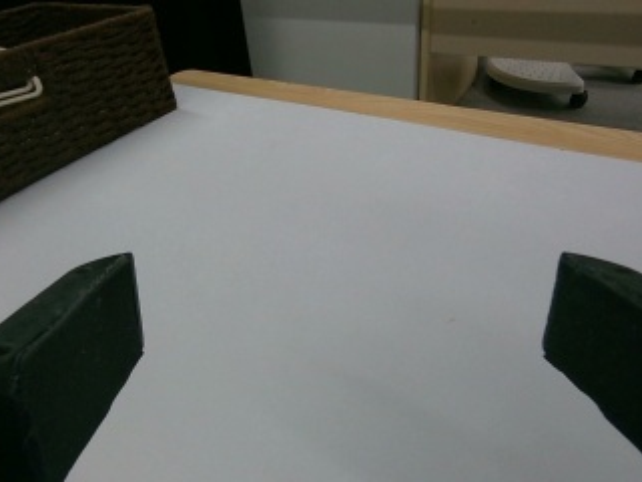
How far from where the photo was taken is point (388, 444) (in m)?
0.206

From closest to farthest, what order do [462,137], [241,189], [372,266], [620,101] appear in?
[372,266] → [241,189] → [462,137] → [620,101]

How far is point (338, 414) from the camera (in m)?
0.220

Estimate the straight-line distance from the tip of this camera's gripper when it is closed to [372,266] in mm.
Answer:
189

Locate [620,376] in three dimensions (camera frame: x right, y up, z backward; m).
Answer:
(0.053, -0.024, -0.079)

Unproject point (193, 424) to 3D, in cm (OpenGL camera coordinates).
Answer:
(-6.6, -9.5, -22.2)

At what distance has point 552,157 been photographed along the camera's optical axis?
375 millimetres

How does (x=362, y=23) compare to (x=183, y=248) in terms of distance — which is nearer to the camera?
(x=183, y=248)

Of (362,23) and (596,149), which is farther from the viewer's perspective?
(362,23)

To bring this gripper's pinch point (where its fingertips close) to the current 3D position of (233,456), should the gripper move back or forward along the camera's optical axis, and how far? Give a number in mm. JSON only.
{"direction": "forward", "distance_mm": 95}

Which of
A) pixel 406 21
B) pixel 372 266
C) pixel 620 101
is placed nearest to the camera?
pixel 372 266

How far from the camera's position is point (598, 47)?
1.213 meters

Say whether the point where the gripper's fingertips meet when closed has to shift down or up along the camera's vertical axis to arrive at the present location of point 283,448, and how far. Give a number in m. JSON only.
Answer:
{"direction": "down", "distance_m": 0.094}

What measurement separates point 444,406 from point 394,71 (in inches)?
58.44

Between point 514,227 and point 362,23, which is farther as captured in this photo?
point 362,23

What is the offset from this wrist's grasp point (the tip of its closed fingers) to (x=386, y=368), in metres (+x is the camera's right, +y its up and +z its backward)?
(0.031, -0.063, -0.125)

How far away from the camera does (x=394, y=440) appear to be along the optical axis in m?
0.207

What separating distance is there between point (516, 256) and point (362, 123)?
233 mm

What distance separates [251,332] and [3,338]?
20.8 centimetres

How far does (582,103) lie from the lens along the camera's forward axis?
5.633 ft

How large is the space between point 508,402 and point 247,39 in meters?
1.750

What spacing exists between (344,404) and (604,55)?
1384 mm

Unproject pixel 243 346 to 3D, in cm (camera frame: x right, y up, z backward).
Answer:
(-4.6, -6.3, -25.8)

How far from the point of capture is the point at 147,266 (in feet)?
1.055

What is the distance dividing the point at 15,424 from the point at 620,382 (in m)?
0.097

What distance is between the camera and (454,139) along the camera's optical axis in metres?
0.417

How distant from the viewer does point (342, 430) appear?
0.214 meters
